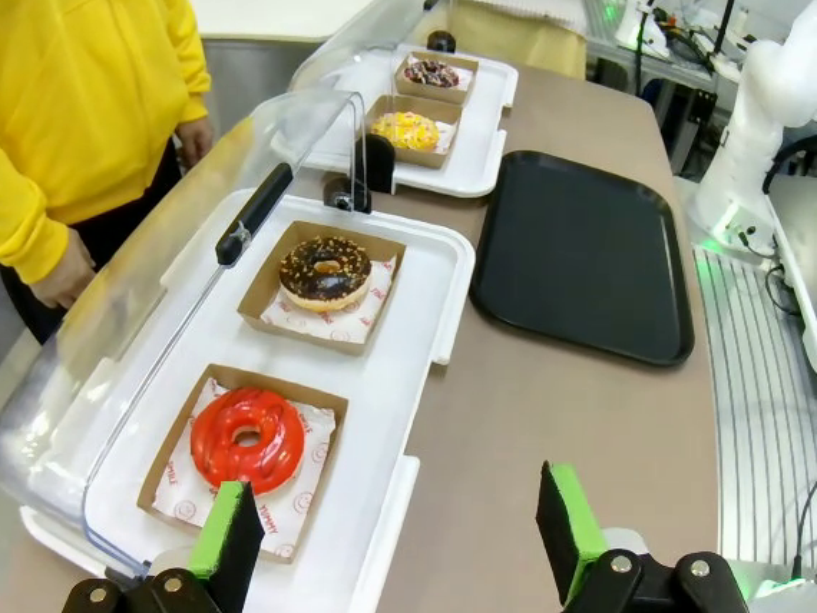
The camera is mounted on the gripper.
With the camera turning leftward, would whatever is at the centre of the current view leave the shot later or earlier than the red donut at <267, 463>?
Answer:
earlier
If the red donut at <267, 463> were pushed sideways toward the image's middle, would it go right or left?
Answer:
right
